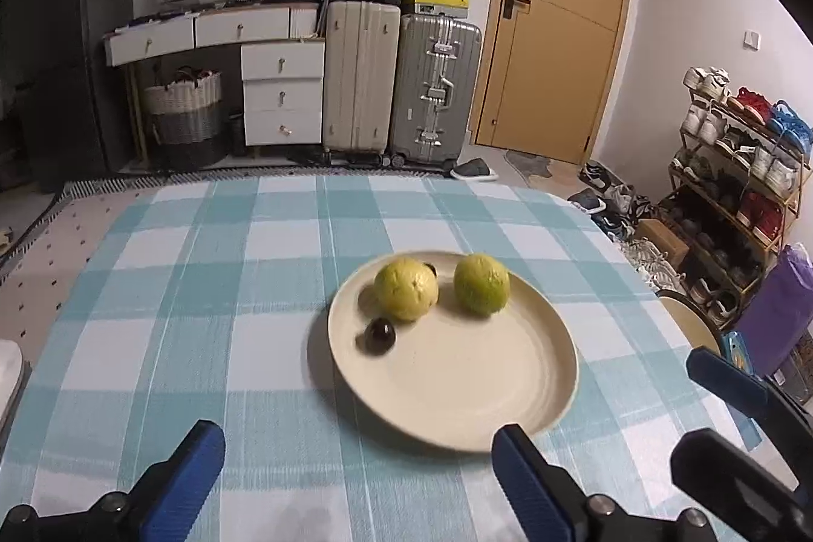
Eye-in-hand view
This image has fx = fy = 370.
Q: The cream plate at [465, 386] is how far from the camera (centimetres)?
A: 29.8 centimetres
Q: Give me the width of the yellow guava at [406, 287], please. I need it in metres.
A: 0.058 metres
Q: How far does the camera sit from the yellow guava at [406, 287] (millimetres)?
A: 307 millimetres
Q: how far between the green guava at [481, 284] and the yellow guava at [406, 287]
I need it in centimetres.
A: 7.5 centimetres
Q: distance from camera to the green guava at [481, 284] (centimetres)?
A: 32.6 centimetres
